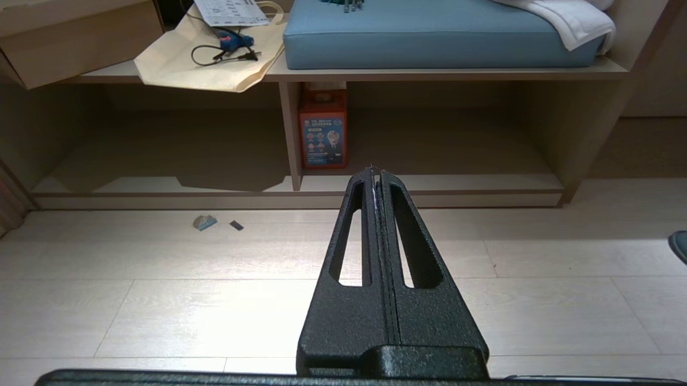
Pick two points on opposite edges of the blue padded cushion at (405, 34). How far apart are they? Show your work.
True size ≈ 60.0 cm
Edge pixels: (284, 34), (558, 34)
Apparent size = 558 - 284 = 274 px
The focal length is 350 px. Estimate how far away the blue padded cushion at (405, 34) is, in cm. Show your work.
Depth = focal length × true size / apparent size = 350 × 60.0 / 274 = 76.6 cm
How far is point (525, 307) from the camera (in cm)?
81.8
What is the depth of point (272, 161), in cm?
111.8
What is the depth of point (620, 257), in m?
0.923
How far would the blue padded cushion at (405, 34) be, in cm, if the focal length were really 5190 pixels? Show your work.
Depth = focal length × true size / apparent size = 5190 × 60.0 / 274 = 1136.5 cm
